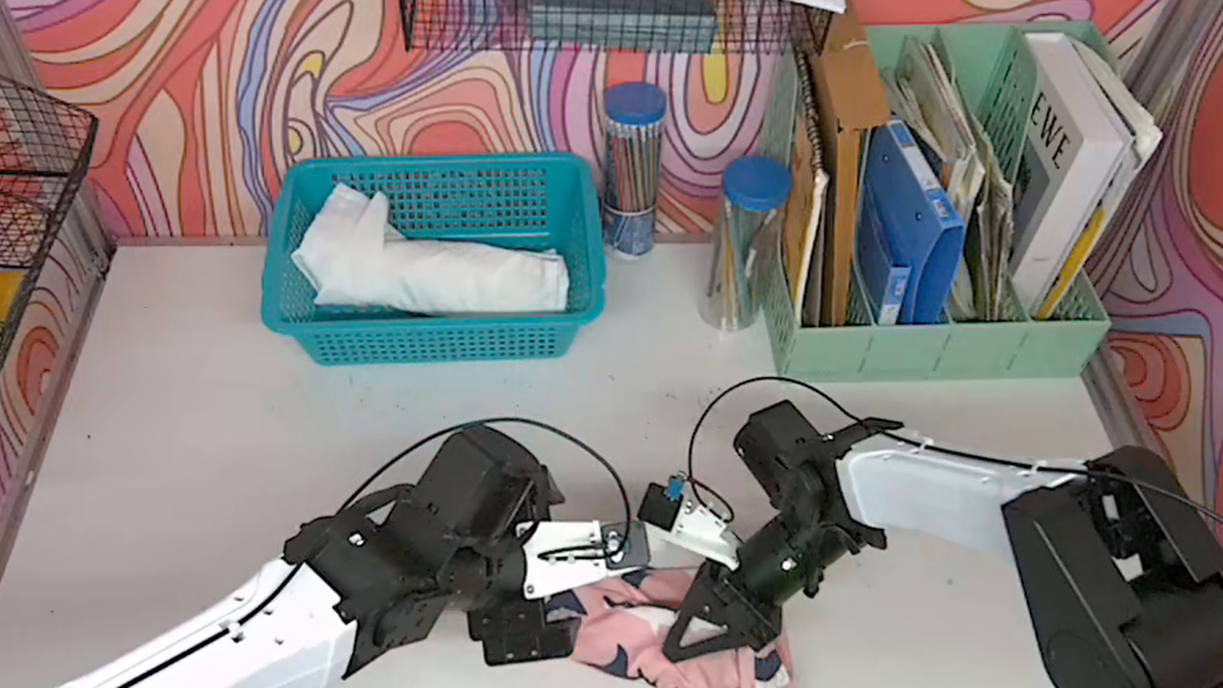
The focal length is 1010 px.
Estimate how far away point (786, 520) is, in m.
0.809
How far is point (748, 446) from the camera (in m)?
0.848
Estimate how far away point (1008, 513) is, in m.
0.541
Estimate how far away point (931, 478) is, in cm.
63.0
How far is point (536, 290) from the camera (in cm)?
107.7
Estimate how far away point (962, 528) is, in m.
0.614
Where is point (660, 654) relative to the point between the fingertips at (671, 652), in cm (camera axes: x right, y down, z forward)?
-1.1, -0.2, -1.0
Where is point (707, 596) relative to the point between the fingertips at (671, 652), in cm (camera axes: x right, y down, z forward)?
2.4, -5.9, -4.2
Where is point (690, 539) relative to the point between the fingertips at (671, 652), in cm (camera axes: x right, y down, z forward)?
1.1, -10.4, -3.5
